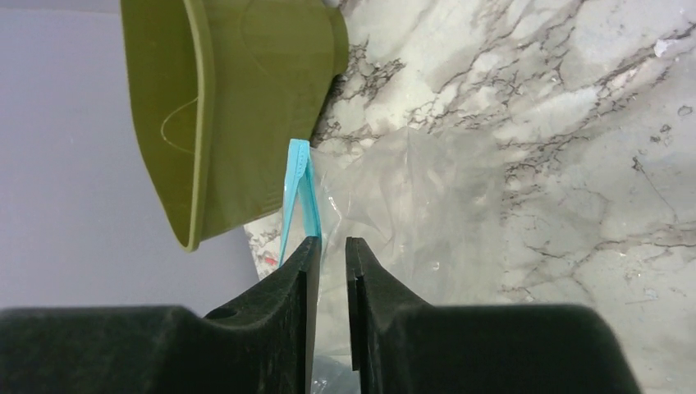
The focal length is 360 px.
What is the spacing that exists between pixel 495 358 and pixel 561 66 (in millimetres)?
260

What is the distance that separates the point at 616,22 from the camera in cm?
20.6

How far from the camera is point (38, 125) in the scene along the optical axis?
0.63 m

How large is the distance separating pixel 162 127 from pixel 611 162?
621 mm

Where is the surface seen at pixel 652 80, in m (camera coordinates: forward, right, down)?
(0.200, 0.171, -0.067)

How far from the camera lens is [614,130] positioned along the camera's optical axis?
0.22 m

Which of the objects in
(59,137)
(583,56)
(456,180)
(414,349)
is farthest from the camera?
(59,137)

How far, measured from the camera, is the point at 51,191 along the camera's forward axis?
0.63 metres

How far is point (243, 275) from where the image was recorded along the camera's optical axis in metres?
0.81

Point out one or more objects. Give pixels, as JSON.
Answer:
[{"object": "small clear plastic zip-top bag", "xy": [410, 197]}]

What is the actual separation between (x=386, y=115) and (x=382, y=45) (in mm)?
67

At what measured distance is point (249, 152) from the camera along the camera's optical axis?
0.39 m

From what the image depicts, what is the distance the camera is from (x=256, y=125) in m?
0.36

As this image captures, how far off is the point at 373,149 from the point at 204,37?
0.20 m

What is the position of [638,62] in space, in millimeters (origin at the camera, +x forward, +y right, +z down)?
(203, 166, -79)

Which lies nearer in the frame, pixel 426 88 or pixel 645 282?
pixel 645 282

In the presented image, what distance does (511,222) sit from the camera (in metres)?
0.29

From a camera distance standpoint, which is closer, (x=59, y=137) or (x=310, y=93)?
(x=310, y=93)
